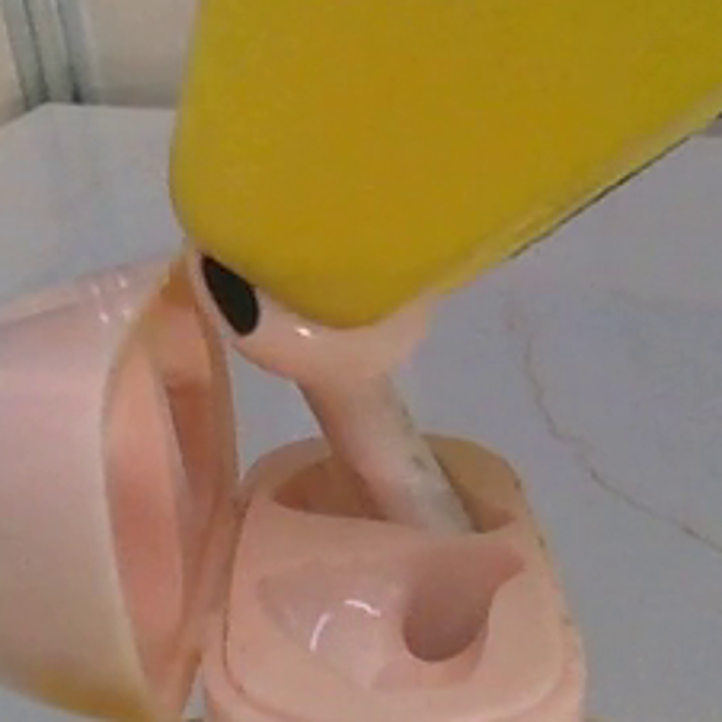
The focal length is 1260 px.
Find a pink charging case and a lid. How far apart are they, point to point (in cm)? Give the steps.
Pink charging case: at (391, 672), depth ≈ 6.9 cm
Lid: at (65, 464), depth ≈ 6.4 cm
Offset across the image ≈ 2.0 cm
Depth offset = 6.9 − 6.4 = 0.5 cm
Distance = √(offset across the image² + depth offset²) = √(2.0² + 0.5²) = 2.1 cm
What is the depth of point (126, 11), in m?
0.787
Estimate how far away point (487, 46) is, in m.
0.062
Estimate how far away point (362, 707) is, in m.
0.062
